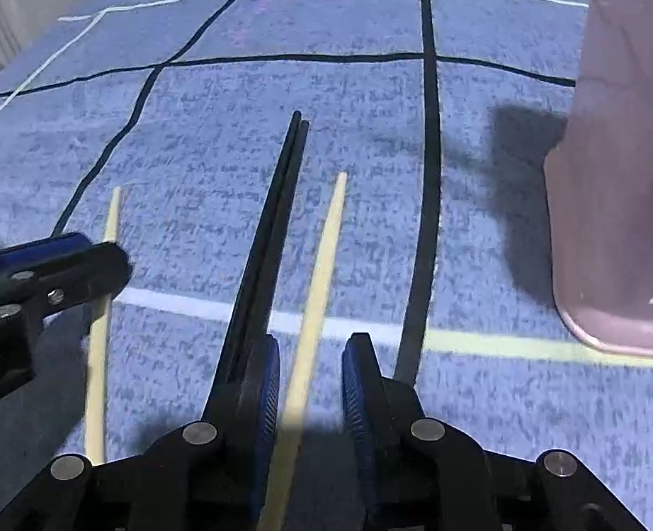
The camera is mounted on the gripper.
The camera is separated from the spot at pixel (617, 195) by 9.4 centimetres.
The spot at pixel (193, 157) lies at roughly 19.0 centimetres from the camera.
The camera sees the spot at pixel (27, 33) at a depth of 87.5 centimetres.
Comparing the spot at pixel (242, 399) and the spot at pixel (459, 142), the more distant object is the spot at pixel (459, 142).
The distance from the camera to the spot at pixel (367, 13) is 26.0 centimetres.
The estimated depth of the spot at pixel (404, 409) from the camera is 8.9 centimetres.
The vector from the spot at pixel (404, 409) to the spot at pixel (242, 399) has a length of 3.5 centimetres.
